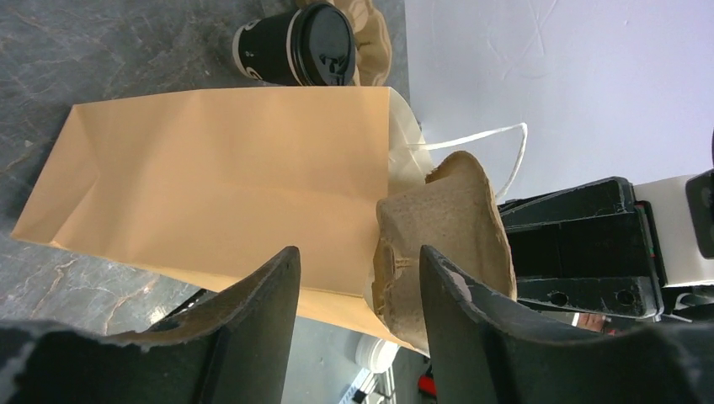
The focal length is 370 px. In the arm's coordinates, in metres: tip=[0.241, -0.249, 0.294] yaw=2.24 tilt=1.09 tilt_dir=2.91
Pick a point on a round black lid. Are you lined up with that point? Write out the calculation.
Round black lid: pixel (328, 50)
Spot straight below the gripper: (152, 193)
Error right in the picture ~ 0.197 m
Error up in the picture ~ 0.102 m
Picture right, in the arm's axes = (cos(yaw), sin(yaw)) = (cos(2.24), sin(2.24)) = (-0.620, 0.784)
Picture up, in the arm's axes = (-sin(yaw), cos(yaw)) = (-0.784, -0.620)
Move = error right * picture right + error up * picture up = 0.197 * (-0.620, 0.784) + 0.102 * (-0.784, -0.620) = (-0.202, 0.091) m
Target = tip + move = (0.241, -0.249) + (-0.202, 0.091) = (0.039, -0.158) m
Length of the move = sqrt((-0.202)**2 + 0.091**2) = 0.222 m
Lined up (within 0.02 m)? 0.222 >= 0.02, so no
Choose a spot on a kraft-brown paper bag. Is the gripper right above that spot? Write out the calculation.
Kraft-brown paper bag: pixel (455, 231)
Spot straight below the gripper: (152, 193)
Error right in the picture ~ 0.038 m
Error up in the picture ~ 0.001 m
Picture right, in the arm's axes = (cos(yaw), sin(yaw)) = (cos(2.24), sin(2.24)) = (-0.620, 0.784)
Picture up, in the arm's axes = (-sin(yaw), cos(yaw)) = (-0.784, -0.620)
Move = error right * picture right + error up * picture up = 0.038 * (-0.620, 0.784) + 0.001 * (-0.784, -0.620) = (-0.024, 0.029) m
Target = tip + move = (0.241, -0.249) + (-0.024, 0.029) = (0.217, -0.220) m
Length of the move = sqrt((-0.024)**2 + 0.029**2) = 0.038 m
Lined up (within 0.02 m)? 0.038 >= 0.02, so no
